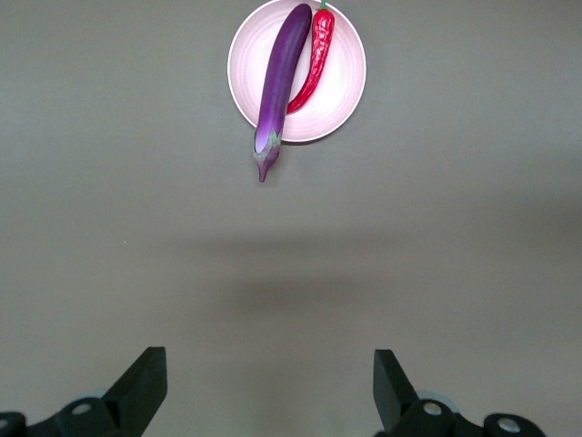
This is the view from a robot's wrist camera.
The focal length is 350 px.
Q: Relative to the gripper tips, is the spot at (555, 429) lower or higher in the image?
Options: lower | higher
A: lower
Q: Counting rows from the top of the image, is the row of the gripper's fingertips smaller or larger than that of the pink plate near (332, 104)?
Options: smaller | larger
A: larger
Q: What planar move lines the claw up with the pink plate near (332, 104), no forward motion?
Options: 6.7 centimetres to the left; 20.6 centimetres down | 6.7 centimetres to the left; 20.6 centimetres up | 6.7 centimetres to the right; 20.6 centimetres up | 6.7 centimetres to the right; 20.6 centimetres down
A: 6.7 centimetres to the right; 20.6 centimetres up
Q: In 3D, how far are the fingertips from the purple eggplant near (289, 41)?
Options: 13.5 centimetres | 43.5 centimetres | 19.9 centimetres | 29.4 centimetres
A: 43.5 centimetres
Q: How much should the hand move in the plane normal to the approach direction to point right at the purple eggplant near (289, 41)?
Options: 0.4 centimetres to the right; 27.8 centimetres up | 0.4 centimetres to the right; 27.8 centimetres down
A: 0.4 centimetres to the right; 27.8 centimetres up
